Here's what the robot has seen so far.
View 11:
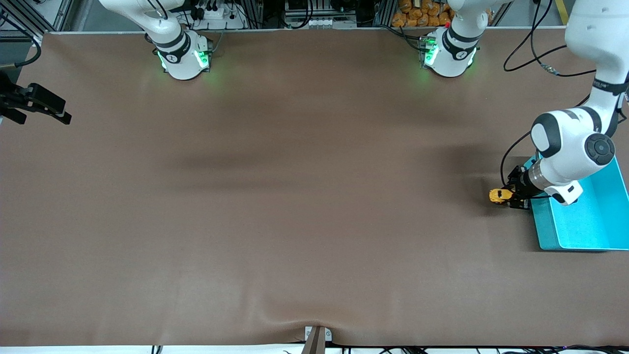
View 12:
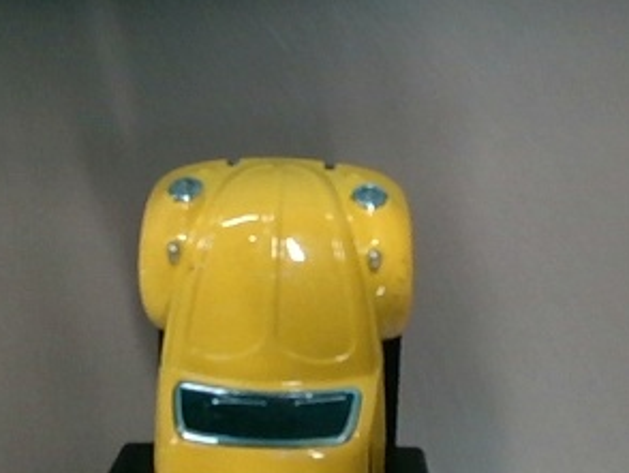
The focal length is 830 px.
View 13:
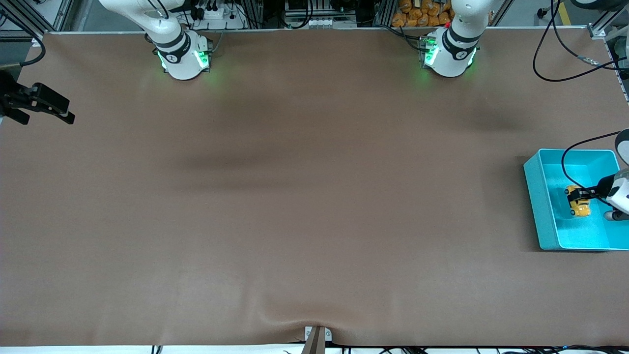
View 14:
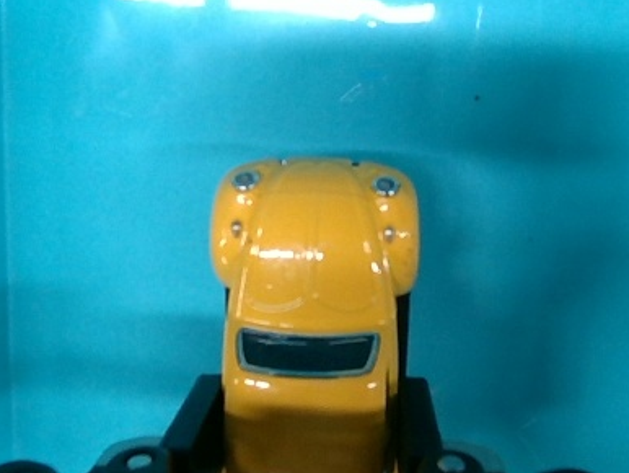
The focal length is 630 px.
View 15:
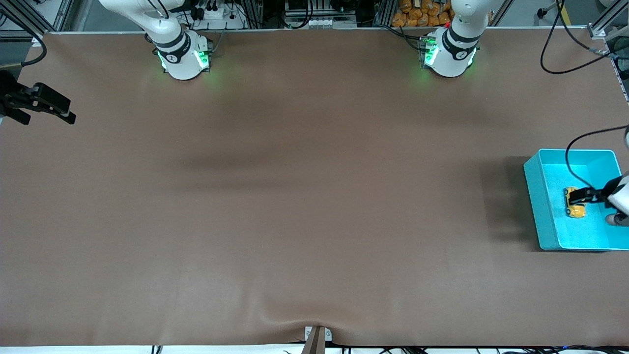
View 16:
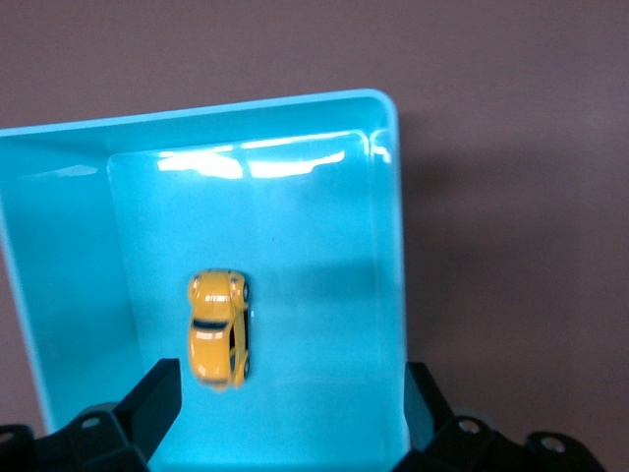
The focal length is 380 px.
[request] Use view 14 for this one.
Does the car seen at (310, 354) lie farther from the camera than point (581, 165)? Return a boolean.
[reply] False
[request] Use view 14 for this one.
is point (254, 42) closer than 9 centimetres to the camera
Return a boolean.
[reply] False
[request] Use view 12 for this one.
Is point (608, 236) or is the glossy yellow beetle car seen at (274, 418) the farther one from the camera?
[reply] Point (608, 236).
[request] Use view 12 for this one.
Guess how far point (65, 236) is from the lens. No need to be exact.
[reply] 22 centimetres.
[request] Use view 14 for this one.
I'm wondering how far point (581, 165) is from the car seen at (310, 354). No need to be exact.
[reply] 11 centimetres.
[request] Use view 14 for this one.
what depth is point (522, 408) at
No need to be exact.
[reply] 22 centimetres.
